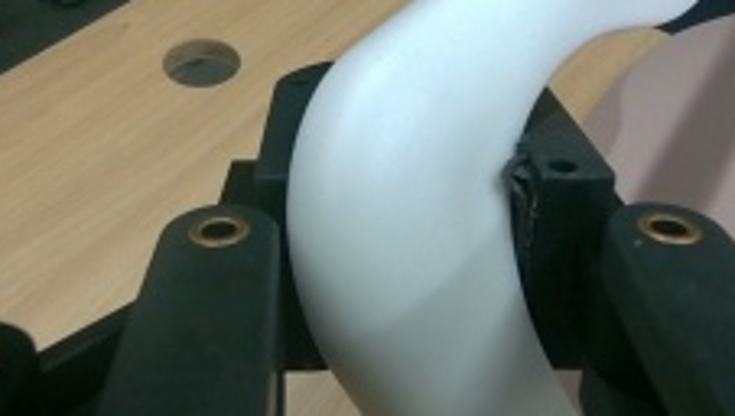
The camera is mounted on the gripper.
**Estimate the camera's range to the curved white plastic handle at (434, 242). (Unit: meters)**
~0.086 m

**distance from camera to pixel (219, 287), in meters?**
~0.070 m

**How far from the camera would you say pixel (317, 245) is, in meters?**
~0.084 m

